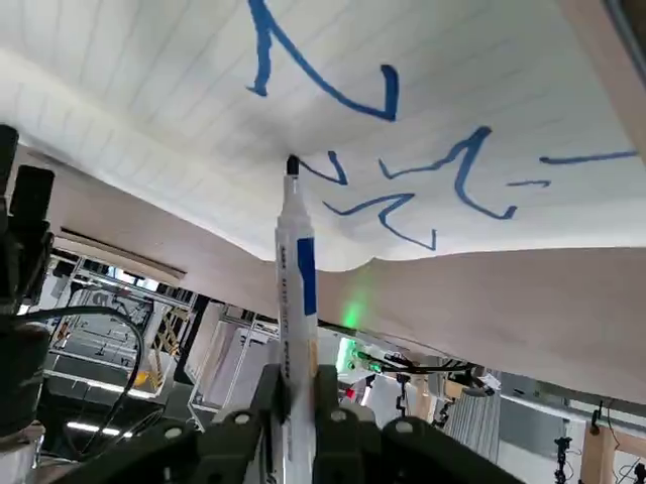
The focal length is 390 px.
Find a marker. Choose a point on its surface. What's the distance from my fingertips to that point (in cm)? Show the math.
Where the fingertips would meet: pixel (302, 380), depth ≈ 15.6 cm
Marker: pixel (295, 232), depth ≈ 12.6 cm
Ahead = object depth − fingertip depth = 12.6 − 15.6 = -3.0 cm
Right of the fingertips ≈ -0.1 cm
Down from the fingertips ≈ -5.8 cm
Straight-line distance = √(ahead² + right² + down²) = √((-3.0)² + (-0.1)² + (-5.8)²) = 6.5 cm
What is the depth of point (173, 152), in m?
0.171
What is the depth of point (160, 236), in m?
0.462
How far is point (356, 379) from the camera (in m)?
0.865
